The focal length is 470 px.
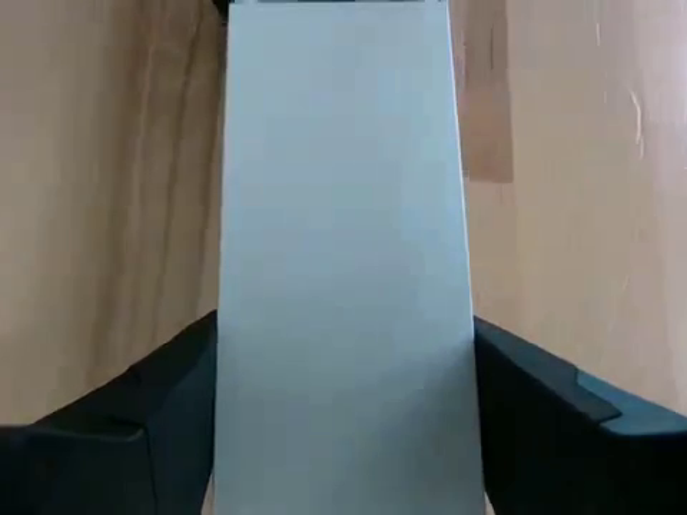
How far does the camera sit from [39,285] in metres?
0.130

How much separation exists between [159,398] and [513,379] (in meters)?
0.056

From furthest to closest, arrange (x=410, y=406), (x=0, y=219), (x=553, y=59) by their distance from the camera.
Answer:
(x=553, y=59) → (x=0, y=219) → (x=410, y=406)

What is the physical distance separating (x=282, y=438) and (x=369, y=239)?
0.040m

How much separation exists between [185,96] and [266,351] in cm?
10.1

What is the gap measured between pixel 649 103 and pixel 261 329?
15.8 cm

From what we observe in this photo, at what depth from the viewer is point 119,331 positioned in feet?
0.430

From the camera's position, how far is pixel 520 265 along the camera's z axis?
0.148 m

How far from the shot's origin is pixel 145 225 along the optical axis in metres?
0.137

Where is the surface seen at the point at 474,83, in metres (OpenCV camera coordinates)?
(0.044, -0.058, 0.159)

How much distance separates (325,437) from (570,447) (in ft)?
0.126

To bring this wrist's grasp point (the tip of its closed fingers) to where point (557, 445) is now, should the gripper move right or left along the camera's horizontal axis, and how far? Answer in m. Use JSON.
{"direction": "right", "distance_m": 0.028}

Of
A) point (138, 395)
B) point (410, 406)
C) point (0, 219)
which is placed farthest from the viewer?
point (0, 219)

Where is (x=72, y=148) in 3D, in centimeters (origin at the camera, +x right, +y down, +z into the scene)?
(-8.5, -3.4, 13.9)

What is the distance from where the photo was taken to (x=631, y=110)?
16.4cm

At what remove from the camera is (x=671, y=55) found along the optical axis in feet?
0.558

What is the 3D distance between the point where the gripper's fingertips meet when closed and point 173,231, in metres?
0.067

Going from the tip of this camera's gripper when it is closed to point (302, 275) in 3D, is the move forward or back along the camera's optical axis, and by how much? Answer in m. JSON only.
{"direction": "back", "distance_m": 0.022}

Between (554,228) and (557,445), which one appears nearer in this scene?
(557,445)

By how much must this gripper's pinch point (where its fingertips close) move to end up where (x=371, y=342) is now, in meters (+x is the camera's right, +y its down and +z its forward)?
(0.003, -0.003, -0.023)

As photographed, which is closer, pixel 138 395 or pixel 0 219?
pixel 138 395

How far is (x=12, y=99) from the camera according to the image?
14.0cm

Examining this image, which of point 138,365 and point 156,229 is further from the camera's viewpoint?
point 156,229

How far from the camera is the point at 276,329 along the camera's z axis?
0.280ft

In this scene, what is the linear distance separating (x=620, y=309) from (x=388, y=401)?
0.334 feet

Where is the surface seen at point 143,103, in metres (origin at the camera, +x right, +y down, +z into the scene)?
(-0.065, -0.050, 0.145)

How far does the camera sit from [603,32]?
16.9cm
